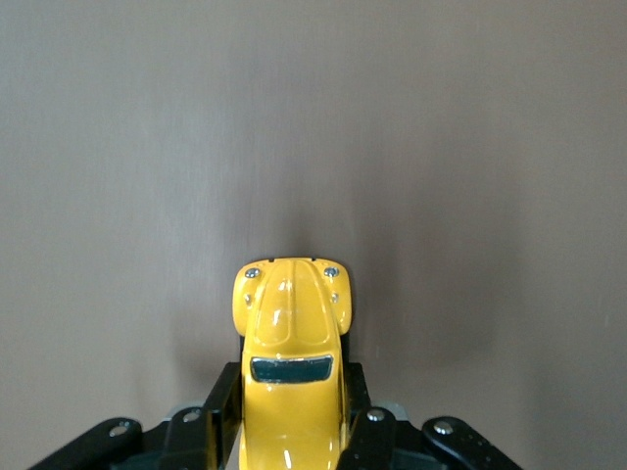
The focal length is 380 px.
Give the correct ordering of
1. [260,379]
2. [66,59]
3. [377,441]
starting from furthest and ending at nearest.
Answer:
[66,59], [260,379], [377,441]

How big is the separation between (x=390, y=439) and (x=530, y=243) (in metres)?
0.11

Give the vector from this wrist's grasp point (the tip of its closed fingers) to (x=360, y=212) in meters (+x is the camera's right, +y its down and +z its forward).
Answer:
(0.029, -0.074, 0.001)

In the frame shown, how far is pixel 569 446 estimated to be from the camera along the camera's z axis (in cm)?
17.2

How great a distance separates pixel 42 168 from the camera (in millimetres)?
158

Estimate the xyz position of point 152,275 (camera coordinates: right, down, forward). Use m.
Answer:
(-0.070, 0.016, 0.162)

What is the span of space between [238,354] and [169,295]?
0.128 feet

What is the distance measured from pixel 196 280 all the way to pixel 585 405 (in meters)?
0.18

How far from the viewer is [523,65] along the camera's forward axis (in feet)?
0.55

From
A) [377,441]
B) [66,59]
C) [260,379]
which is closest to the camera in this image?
[377,441]

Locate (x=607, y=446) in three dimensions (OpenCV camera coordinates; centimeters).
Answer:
(13.3, 9.5, 17.3)

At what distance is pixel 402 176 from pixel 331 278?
2.16 inches

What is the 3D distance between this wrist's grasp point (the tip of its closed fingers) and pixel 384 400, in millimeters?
42

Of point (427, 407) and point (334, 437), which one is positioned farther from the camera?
point (427, 407)

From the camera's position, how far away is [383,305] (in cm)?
16.7

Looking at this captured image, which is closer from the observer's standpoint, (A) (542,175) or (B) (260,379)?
(B) (260,379)

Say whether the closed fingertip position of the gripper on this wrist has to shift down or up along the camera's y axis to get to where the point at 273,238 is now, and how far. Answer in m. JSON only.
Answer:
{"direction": "up", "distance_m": 0.063}

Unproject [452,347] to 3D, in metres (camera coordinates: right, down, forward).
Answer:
(0.060, 0.048, 0.168)

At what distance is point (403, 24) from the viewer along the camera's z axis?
0.16 metres

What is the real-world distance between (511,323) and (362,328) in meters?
0.07

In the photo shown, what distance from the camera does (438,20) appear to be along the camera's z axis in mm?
164

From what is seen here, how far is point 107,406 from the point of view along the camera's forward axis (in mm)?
162

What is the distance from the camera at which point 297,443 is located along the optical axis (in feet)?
0.44

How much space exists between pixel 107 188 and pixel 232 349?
0.09 meters

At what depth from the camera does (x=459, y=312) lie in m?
0.17

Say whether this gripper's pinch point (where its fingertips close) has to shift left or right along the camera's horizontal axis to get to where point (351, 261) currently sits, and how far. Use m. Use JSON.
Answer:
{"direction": "right", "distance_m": 0.025}

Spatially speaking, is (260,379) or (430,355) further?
(430,355)
